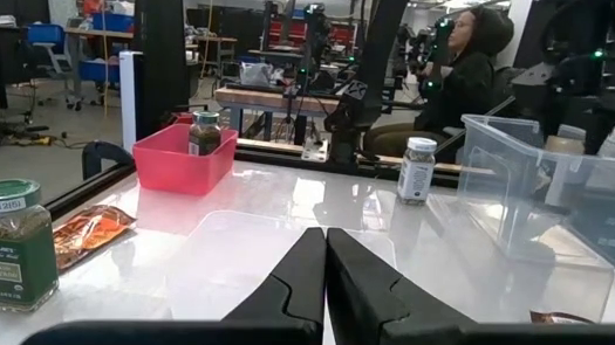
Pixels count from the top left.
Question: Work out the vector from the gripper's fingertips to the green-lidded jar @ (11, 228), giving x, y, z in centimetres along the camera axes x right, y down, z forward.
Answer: (-23.3, 1.9, 18.8)

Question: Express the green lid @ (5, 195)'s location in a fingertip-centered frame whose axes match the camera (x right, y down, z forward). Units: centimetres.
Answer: (-23.3, -0.8, 18.1)

